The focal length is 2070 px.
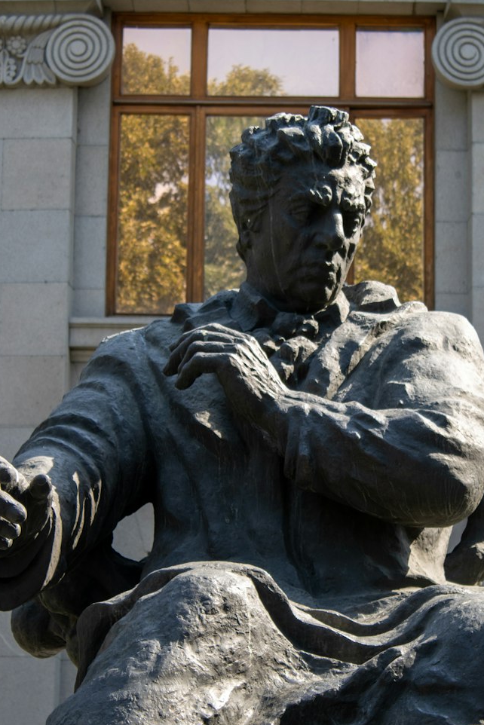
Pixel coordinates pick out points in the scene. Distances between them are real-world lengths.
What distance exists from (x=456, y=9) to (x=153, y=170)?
240 cm

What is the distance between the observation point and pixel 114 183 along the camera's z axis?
14.5 meters

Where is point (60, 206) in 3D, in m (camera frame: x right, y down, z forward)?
(-1.24, -1.06, 14.07)

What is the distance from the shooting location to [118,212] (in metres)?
14.5

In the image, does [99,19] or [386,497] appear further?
[99,19]

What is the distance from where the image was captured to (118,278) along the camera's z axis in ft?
47.2

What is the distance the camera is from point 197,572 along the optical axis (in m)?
5.33

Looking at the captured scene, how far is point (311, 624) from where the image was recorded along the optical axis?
5.42 metres

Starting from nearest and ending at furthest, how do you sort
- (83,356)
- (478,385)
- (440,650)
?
1. (440,650)
2. (478,385)
3. (83,356)

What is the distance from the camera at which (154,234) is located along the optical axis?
571 inches

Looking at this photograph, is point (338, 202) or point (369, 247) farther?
point (369, 247)

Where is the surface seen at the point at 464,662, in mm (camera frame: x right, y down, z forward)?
(538, 727, 5016)

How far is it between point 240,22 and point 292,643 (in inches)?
387

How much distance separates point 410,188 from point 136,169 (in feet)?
6.35

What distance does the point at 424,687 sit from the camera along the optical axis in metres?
5.03

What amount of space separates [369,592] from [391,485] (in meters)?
0.37

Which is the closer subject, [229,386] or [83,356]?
[229,386]

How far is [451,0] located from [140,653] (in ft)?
32.1

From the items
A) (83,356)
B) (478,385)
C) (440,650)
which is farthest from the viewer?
(83,356)

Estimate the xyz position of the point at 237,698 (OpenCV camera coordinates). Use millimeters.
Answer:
(-12, 828, 5112)

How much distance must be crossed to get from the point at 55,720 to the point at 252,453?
135cm

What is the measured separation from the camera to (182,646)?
5.10 metres

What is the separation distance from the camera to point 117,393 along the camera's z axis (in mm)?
6441
